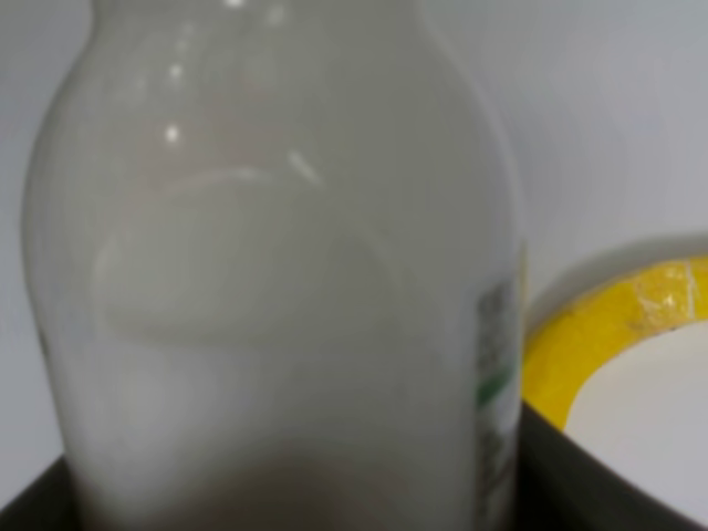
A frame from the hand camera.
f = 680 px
Prompt: Determine whether the spot at (635, 104) is positioned at a distance of less than 20 centimeters from the camera. Write 1 for yes and 0 for no.
Response: 0

Prompt: How much distance separates the camera from the spot at (564, 259)?
Response: 31.0 centimeters

Prompt: how far between the spot at (645, 299) and the spot at (441, 200)
Response: 9.5 centimeters

Prompt: I need the actual distance from the spot at (543, 148) to the spot at (635, 104), not the on-screen one.
Response: 4.5 centimeters

Prompt: How far does the spot at (554, 191) lie from the point of view of this shot?
Response: 30.8 centimeters

Prompt: How far away does the spot at (645, 299) sit from the point where this was shot?
Response: 28.8 centimeters

Prompt: Let me know whether the spot at (627, 216) is farther from the camera than 40 centimeters. Write 1 for yes and 0 for no.
Response: 0

